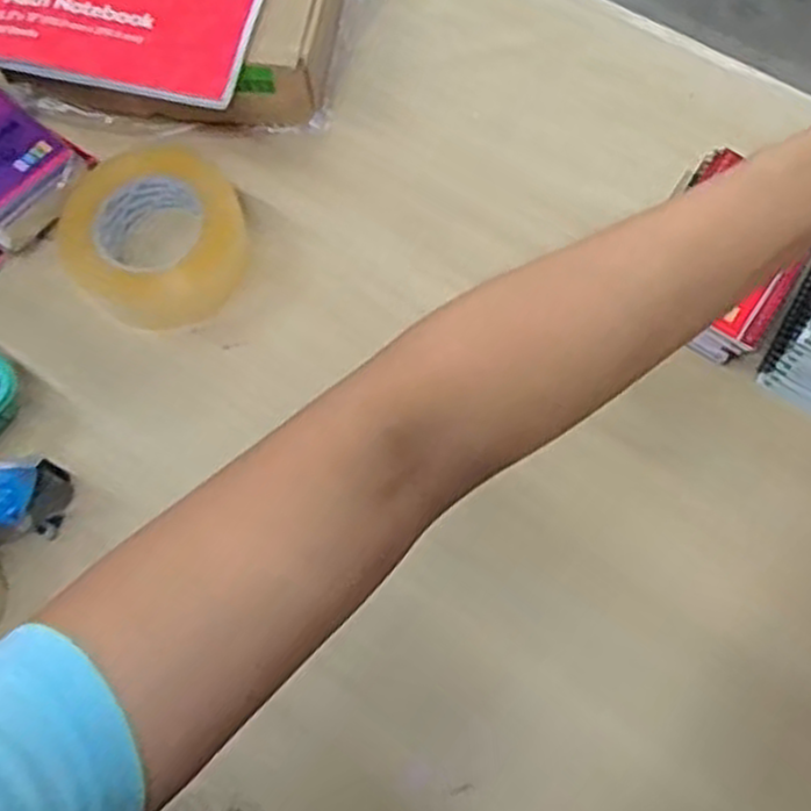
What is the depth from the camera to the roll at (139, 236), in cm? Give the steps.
Edges: (52, 238), (249, 238)
Physical span across the view ≈ 15.1 cm
Span in the image = 249 - 52 = 197 px
Focal length ≈ 910 px
Depth = focal length × physical span / span in the image = 910 × 15.1 / 197 = 69.8 cm
